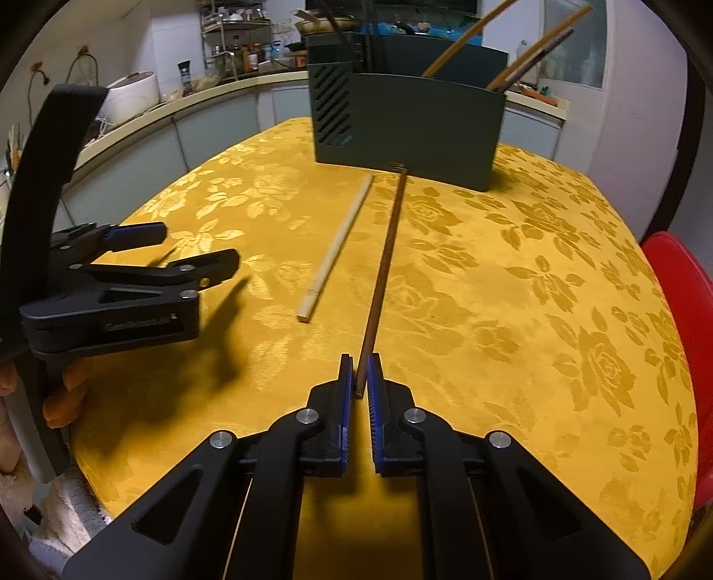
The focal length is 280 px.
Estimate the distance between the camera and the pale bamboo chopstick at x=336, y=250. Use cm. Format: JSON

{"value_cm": 18.8}

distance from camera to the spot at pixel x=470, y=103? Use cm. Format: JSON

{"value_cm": 19.6}

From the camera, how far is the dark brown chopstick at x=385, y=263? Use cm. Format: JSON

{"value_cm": 18.3}

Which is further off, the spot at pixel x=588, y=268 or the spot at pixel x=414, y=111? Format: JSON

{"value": "spot at pixel x=414, y=111"}

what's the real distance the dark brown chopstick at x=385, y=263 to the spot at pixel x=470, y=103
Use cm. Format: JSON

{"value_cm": 18.3}

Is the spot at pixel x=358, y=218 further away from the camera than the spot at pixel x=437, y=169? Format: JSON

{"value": false}

